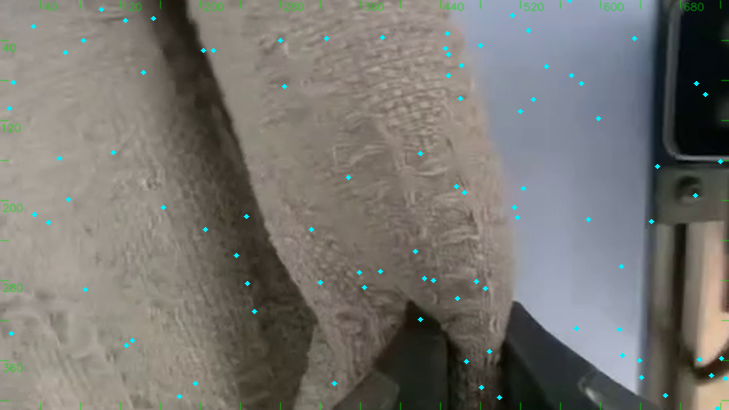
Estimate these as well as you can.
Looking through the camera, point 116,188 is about 11.6 centimeters away.
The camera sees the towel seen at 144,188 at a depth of 11.7 centimeters.
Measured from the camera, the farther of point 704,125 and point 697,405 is point 697,405.
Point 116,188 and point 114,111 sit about 1.6 centimeters from each other.
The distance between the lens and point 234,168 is 12.2 centimeters.
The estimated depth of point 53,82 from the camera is 11.3 centimeters.
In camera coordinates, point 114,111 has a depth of 11.5 centimeters.
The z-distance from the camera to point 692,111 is 12.0 centimeters.
